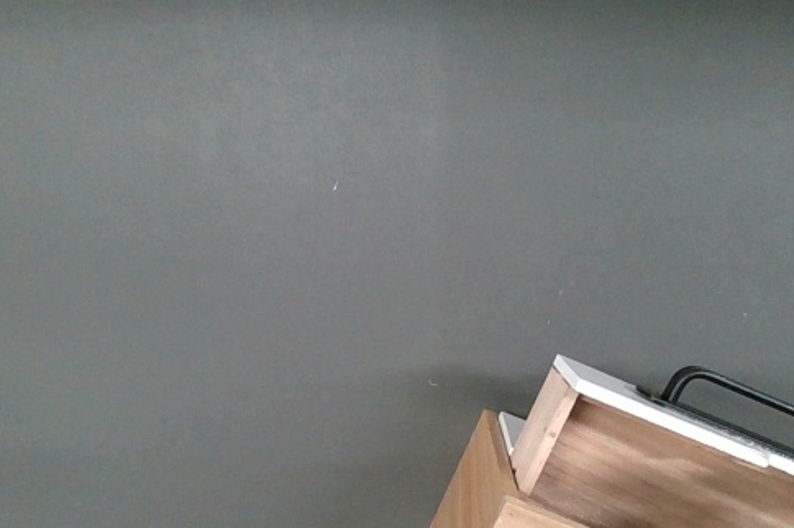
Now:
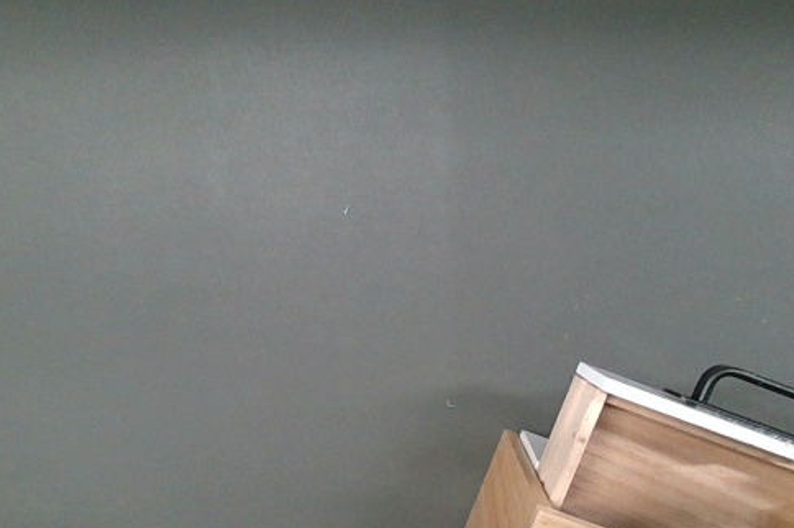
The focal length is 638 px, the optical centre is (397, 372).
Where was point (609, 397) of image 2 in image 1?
[581, 396]
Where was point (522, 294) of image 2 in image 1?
[508, 278]
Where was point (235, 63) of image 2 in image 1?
[226, 29]
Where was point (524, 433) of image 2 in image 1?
[502, 415]
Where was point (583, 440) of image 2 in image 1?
[553, 434]
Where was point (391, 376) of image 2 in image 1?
[375, 353]
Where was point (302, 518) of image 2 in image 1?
[285, 487]
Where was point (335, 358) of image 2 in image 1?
[321, 333]
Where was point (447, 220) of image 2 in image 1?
[436, 201]
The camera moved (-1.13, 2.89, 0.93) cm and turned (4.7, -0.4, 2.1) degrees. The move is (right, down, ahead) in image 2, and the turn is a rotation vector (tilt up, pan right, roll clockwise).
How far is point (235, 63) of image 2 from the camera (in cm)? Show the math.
In image 1: (226, 29)
Lens distortion: small
Corrected for the turn = (226, 29) rotated by (-4.7, 0.4, -2.1) degrees = (226, 100)
Shift in y = 100 - 63 = 37 px
Pixels from centre = 100 - 372 = -272 px
Depth = (focal length × move down - pixels from centre × move ahead) / shift = (638 × 2.89 - (-272) × 0.93) / 37 = (1843.82 - (-252.96)) / 37 = 2096.78 / 37 = 56.7 cm
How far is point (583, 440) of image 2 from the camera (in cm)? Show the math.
In image 1: (553, 434)
Lens distortion: small
Corrected for the turn = (553, 434) rotated by (-4.7, 0.4, -2.1) degrees = (563, 482)
Shift in y = 482 - 440 = 42 px
Pixels from centre = 482 - 372 = 110 px
Depth = (focal length × move down - pixels from centre × move ahead) / shift = (638 × 2.89 - 110 × 0.93) / 42 = (1843.82 - 102.3) / 42 = 1741.52 / 42 = 41.5 cm
